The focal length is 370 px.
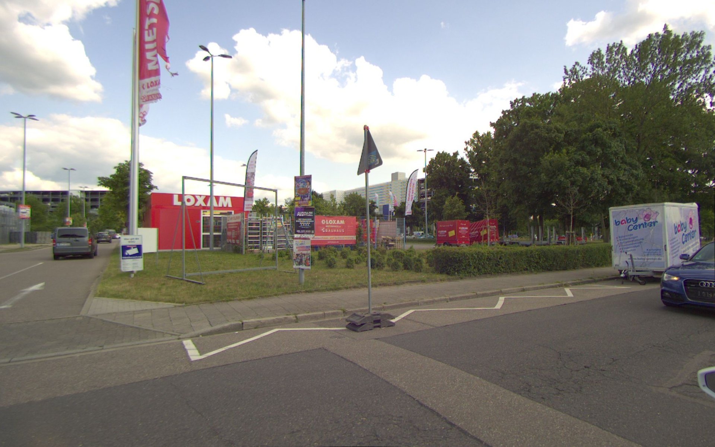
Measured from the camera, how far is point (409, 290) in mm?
9358

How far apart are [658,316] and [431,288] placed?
4.70 metres

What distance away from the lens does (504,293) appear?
31.3ft

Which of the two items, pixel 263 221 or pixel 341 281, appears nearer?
pixel 341 281

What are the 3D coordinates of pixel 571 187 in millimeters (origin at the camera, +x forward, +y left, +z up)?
(26943, -15517, 2701)

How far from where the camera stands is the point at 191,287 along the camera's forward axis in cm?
911

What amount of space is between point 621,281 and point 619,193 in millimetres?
23234

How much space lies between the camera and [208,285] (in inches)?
367

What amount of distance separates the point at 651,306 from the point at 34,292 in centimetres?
1384

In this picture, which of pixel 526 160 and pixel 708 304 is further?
pixel 526 160

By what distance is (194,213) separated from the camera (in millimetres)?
24090

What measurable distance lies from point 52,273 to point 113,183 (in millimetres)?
16717

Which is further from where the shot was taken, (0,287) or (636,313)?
(0,287)

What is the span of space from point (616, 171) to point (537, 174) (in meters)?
5.37

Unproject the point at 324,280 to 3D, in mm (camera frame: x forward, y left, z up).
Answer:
(10054, 967, -1439)

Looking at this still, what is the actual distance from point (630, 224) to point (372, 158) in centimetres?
1074

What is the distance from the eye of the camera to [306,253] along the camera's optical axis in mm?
10245

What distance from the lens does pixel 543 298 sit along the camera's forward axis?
334 inches

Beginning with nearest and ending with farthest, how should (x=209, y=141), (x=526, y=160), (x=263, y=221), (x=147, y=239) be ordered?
(x=147, y=239) < (x=263, y=221) < (x=209, y=141) < (x=526, y=160)

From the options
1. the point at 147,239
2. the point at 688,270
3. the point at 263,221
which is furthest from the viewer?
the point at 263,221

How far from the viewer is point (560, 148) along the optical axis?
2717cm

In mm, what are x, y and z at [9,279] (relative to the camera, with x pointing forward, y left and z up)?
(11393, 10915, -1600)

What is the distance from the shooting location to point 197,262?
15.0 meters
